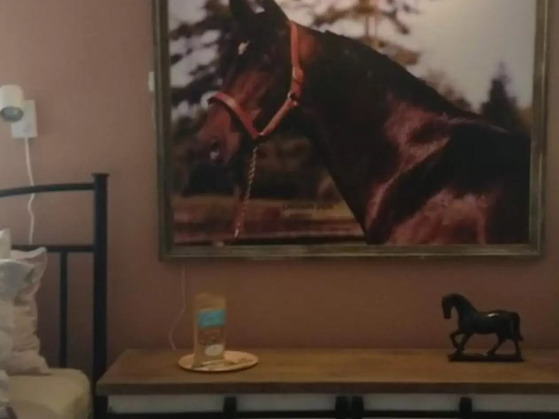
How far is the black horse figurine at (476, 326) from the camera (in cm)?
249.8
